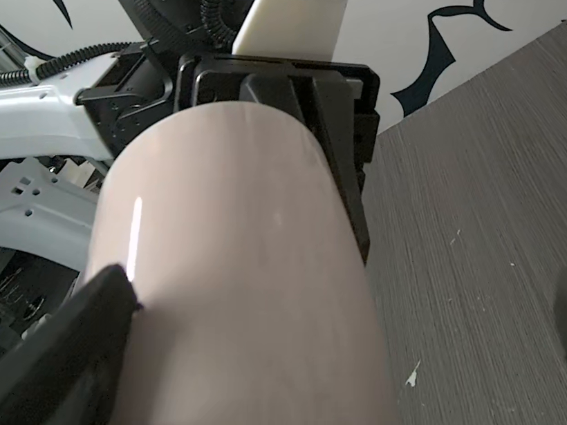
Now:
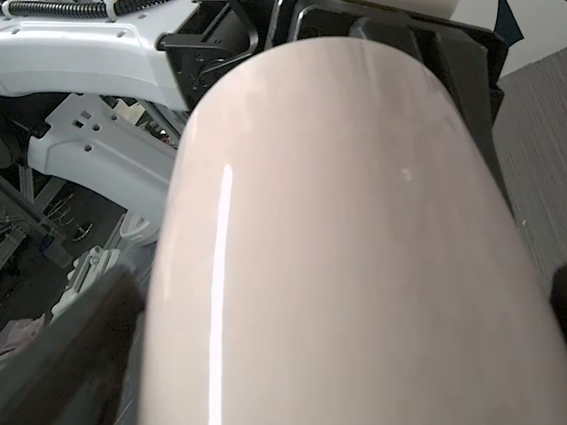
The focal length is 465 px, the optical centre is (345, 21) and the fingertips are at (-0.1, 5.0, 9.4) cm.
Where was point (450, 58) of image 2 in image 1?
[323, 99]
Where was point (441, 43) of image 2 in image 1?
[316, 87]
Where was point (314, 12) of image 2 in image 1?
[209, 75]
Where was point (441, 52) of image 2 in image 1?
[315, 94]
